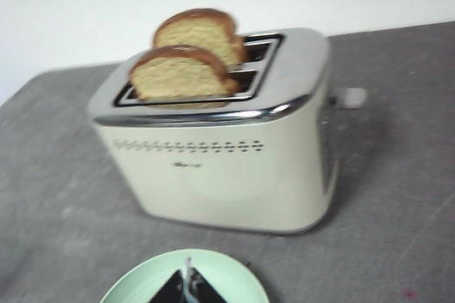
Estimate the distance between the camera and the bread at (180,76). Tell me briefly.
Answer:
About 36.8 centimeters from the camera.
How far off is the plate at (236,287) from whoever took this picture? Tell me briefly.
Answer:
I'd say 41.6 centimeters.
